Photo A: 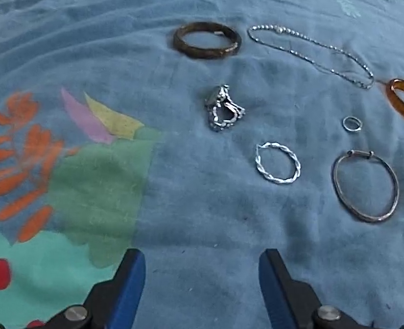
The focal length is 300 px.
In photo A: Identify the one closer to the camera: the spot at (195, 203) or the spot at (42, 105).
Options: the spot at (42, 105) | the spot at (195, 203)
the spot at (195, 203)

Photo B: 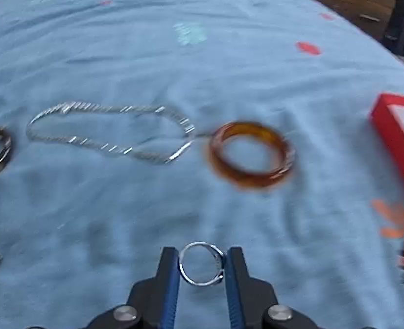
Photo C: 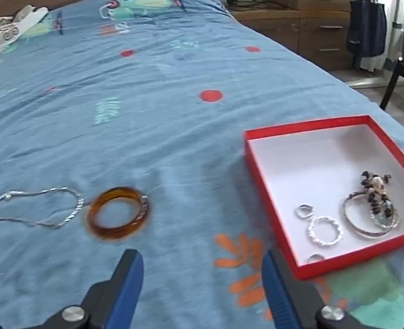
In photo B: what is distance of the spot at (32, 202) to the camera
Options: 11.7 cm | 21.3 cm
21.3 cm

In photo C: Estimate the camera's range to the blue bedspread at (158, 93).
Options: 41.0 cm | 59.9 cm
59.9 cm

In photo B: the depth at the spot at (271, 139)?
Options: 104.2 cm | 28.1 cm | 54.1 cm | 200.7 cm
28.1 cm

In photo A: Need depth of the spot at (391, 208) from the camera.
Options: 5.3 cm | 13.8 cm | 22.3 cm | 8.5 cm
22.3 cm

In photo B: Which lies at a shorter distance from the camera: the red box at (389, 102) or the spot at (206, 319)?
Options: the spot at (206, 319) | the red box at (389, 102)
the spot at (206, 319)

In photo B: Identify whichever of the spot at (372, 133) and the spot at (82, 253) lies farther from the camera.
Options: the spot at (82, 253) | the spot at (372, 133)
the spot at (372, 133)

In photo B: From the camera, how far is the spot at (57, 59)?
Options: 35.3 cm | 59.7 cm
35.3 cm

